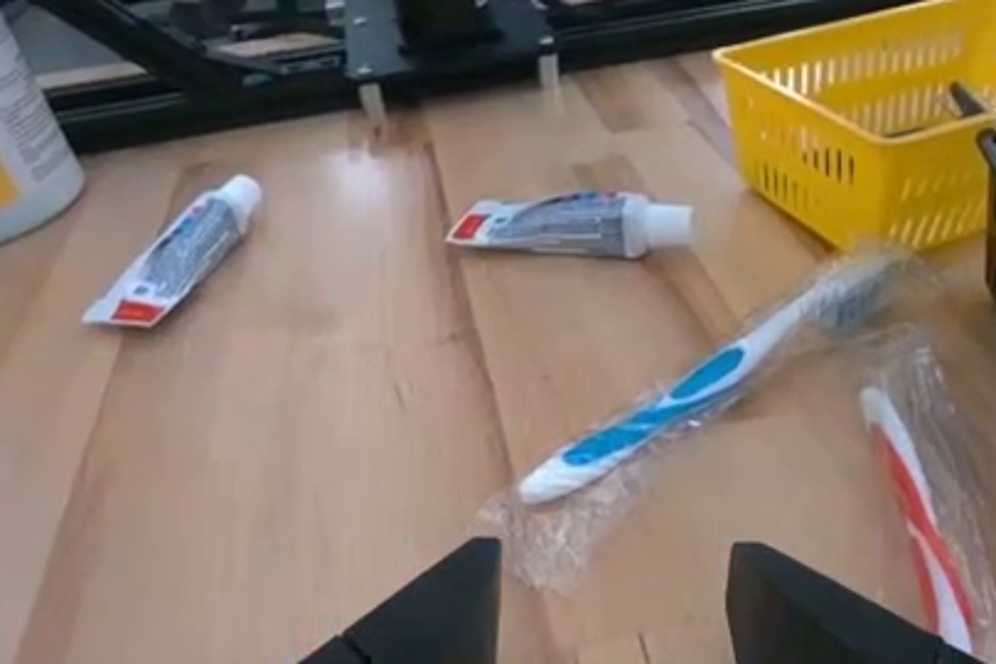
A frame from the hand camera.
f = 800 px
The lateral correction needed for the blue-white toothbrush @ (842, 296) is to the right.
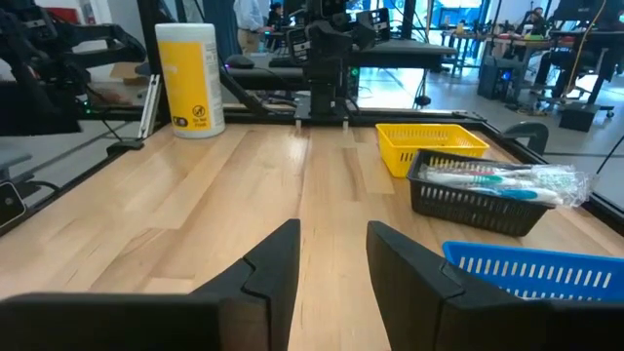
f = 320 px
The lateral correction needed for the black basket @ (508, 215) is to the right.
